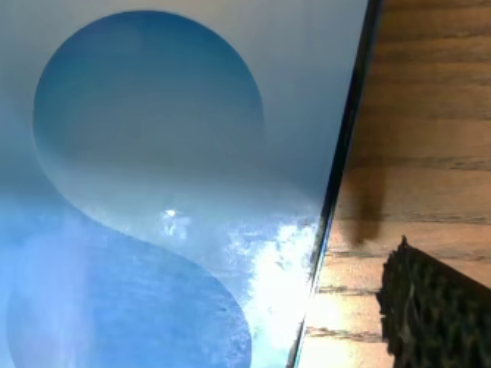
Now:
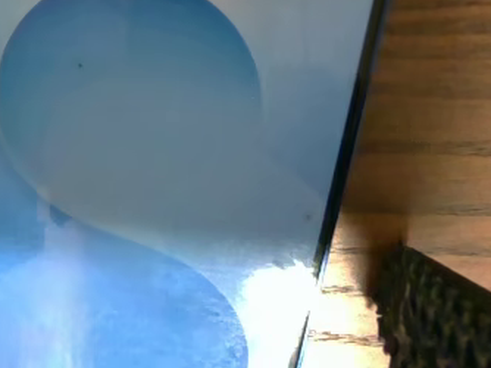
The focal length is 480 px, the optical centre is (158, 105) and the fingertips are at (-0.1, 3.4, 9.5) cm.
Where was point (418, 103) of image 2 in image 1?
[402, 123]
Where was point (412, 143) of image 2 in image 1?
[397, 158]
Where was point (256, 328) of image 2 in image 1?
[259, 324]
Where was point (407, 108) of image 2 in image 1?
[392, 127]
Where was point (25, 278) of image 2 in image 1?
[51, 276]
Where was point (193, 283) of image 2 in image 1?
[202, 281]
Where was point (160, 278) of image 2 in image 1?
[171, 276]
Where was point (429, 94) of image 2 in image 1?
[412, 115]
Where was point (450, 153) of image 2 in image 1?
[432, 167]
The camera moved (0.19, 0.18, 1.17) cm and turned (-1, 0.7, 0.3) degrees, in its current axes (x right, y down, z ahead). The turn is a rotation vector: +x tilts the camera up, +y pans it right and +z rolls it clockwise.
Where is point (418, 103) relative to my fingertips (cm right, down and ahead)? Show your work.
In image 1: (402, 123)
Lens distortion: small
Corrected for the turn = (402, 123) rotated by (1, -0.7, -0.3) degrees = (395, 113)
Parallax in x = 395 − 418 = -23 px
Pixels from centre = 395 − 158 = 237 px
Depth = (focal length × move right − pixels from centre × move ahead) / parallax = (480 × 0.19 − 237 × 1.17) / (-23) = (91.2 − 277.29) / (-23) = -186.09 / (-23) = 8.1 cm
Right of the camera = (x − centre x) × depth / focal length = (418 − 158) × 8.1 / 480 = 4.4 cm
Down from the camera = (y − centre y) × depth / focal length = (103 − 105) × 8.1 / 480 = 0.0 cm
From the fingertips = (right, down, depth) − fingertips = (4.4, 0.0, 8.1) − (-0.1, 3.4, 9.5) = (4.5, -3.4, -1.4) cm
Between the fingers? no
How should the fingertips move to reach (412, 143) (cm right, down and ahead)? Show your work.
In image 1: (397, 158)
Lens distortion: small
Corrected for the turn = (397, 158) rotated by (1, -0.7, -0.3) degrees = (390, 148)
Parallax in x = 390 − 412 = -22 px
Pixels from centre = 390 − 158 = 232 px
Depth = (focal length × move right − pixels from centre × move ahead) / parallax = (480 × 0.19 − 232 × 1.17) / (-22) = (91.2 − 271.44) / (-22) = -180.24 / (-22) = 8.2 cm
Right of the camera = (x − centre x) × depth / focal length = (412 − 158) × 8.2 / 480 = 4.3 cm
Down from the camera = (y − centre y) × depth / focal length = (143 − 105) × 8.2 / 480 = 0.6 cm
From the fingertips = (right, down, depth) − fingertips = (4.3, 0.6, 8.2) − (-0.1, 3.4, 9.5) = (4.4, -2.8, -1.3) cm
Between the fingers? no
